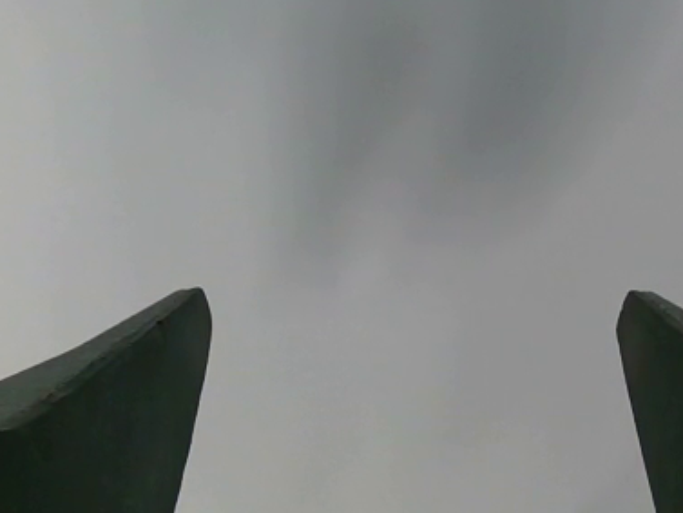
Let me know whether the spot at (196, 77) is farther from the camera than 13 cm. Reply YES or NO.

YES

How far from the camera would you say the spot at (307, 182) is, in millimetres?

Roughly 258 mm.

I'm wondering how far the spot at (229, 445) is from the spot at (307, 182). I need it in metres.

Roughly 0.116 m in a straight line.

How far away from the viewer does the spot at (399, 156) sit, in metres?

I'd estimate 0.251 m.

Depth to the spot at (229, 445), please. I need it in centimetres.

About 29.3 cm.

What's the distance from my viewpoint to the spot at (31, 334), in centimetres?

28.6 cm or so.

